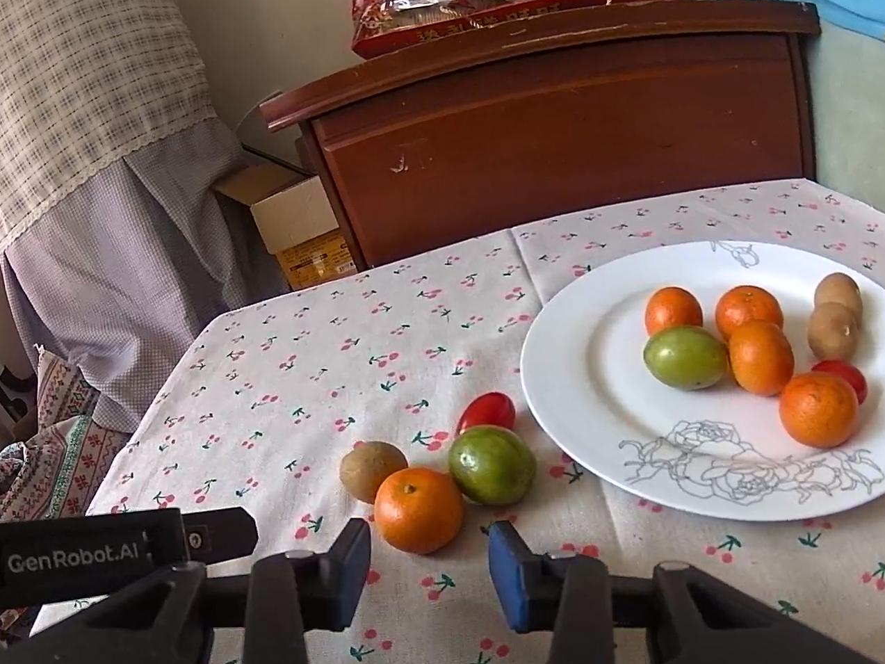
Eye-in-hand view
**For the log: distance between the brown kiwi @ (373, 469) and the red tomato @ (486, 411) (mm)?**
52mm

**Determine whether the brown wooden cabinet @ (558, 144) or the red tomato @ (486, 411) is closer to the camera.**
The red tomato is nearer the lens.

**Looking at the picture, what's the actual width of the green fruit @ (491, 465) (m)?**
It's about 0.033m across.

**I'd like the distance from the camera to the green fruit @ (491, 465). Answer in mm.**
It's 180mm away.

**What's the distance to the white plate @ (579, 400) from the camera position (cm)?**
That's 20.7cm.

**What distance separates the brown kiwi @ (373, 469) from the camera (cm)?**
20.0cm or so.

